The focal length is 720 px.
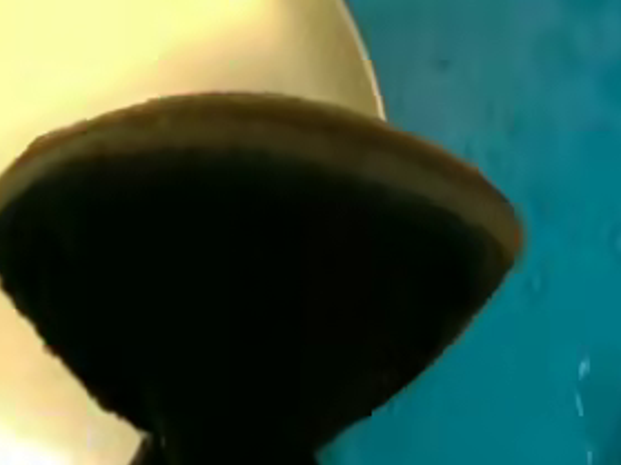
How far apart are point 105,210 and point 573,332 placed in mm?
149

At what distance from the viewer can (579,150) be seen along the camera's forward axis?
18.5 cm

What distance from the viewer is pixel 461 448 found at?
195mm

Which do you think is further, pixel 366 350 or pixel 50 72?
pixel 50 72

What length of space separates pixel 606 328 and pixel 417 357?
5.00 inches

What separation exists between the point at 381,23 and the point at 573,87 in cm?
4.9

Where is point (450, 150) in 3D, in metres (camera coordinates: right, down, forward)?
(0.034, -0.021, 0.184)

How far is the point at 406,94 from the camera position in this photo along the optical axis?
0.595 ft

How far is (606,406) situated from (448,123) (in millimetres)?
82

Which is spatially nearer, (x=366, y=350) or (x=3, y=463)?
(x=366, y=350)

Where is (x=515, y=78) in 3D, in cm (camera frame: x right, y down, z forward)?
(5.0, -3.8, 18.2)

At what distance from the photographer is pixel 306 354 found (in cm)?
7.6

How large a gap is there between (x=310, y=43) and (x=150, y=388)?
4.66 inches

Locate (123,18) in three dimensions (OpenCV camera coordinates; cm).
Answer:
(-4.7, -5.4, 17.3)

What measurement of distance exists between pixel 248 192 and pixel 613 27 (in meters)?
0.143

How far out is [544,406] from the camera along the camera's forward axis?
0.194 metres

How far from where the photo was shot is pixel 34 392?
0.185 m

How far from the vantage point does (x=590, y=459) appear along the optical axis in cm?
19.6

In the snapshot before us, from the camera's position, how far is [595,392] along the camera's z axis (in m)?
0.194

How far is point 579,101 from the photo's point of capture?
18.4 centimetres

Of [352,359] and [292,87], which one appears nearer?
[352,359]
